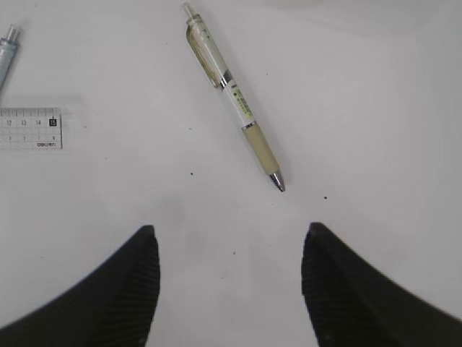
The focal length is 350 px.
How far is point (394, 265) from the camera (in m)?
0.272
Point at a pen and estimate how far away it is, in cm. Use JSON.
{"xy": [201, 41], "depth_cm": 24.5}
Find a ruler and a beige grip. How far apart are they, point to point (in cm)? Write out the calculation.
Ruler: at (26, 128), depth: about 25.8 cm
Beige grip: at (254, 134), depth: about 25.1 cm
Gap across the image: about 16.5 cm
Depth gap = 25.8 - 25.1 = 0.7 cm
Distance = sqrt(gap across the image^2 + depth gap^2) = sqrt(16.5^2 + 0.7^2) = 16.5 cm
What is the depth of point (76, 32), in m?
0.254
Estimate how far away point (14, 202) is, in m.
0.264
